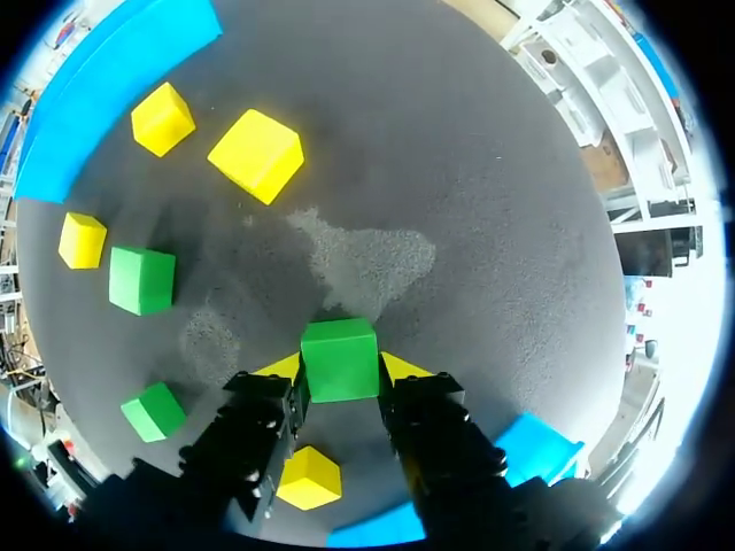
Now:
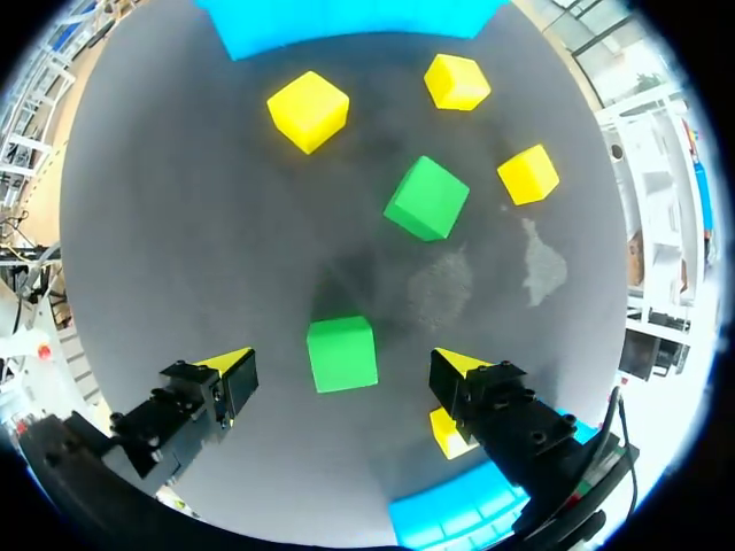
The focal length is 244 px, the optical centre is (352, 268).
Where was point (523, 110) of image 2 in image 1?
[280, 66]
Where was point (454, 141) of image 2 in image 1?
[176, 181]
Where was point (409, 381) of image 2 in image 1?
hidden
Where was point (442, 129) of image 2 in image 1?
[166, 175]
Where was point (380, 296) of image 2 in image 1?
[167, 366]
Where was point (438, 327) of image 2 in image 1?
[224, 385]
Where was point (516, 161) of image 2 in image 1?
[224, 156]
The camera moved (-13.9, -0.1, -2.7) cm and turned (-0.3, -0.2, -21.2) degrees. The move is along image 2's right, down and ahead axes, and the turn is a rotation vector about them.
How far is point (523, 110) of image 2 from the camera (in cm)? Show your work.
In image 1: (280, 66)
Lens distortion: too large to triangulate
Estimated depth ≈ 13.3 cm
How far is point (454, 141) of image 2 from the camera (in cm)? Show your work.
In image 1: (176, 181)
Lens distortion: too large to triangulate
Estimated depth ≈ 13.0 cm
